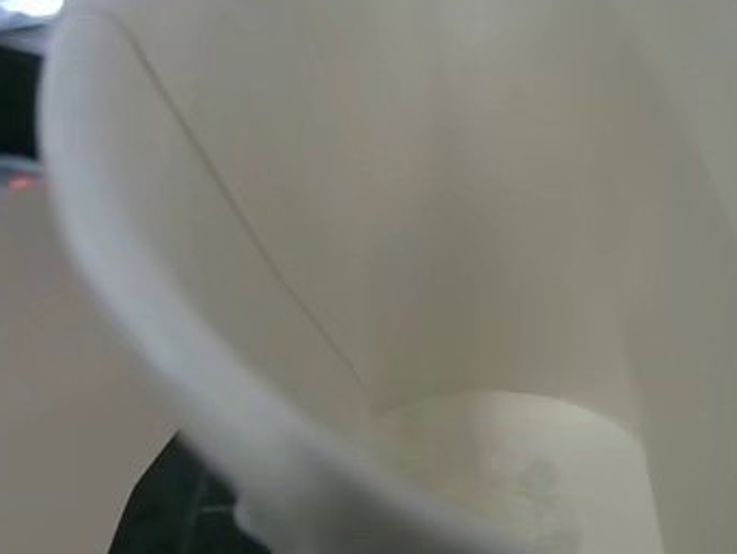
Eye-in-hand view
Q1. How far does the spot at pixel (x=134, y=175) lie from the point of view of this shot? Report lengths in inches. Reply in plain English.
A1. The camera is separated from the spot at pixel (x=134, y=175) by 2.9 in.

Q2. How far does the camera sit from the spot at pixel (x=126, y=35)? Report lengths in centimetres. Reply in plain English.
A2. The estimated depth of the spot at pixel (x=126, y=35) from the camera is 7.7 cm.

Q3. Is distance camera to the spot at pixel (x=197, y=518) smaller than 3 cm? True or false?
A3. False

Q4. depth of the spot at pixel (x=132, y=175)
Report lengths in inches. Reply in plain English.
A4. Along the camera's viewing axis, the spot at pixel (x=132, y=175) is 2.9 in out.

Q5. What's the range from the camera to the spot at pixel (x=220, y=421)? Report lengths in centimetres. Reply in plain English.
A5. From where the picture was taken, the spot at pixel (x=220, y=421) is about 5.6 cm away.

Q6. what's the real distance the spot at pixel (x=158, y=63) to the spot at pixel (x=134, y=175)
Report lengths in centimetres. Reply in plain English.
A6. The estimated distance from the spot at pixel (x=134, y=175) to the spot at pixel (x=158, y=63) is 1.5 cm.

